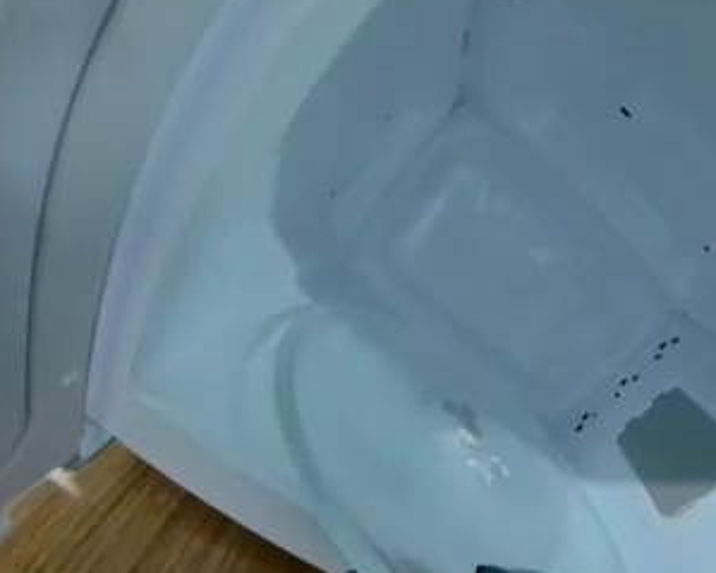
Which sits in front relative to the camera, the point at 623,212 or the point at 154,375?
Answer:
point at 154,375
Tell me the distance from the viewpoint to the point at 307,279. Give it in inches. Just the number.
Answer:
9.2
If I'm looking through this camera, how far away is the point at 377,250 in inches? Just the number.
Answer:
12.8
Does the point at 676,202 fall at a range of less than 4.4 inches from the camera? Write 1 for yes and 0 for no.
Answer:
0
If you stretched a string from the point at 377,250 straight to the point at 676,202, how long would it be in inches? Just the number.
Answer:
9.0
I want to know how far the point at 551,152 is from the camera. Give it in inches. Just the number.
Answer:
9.7
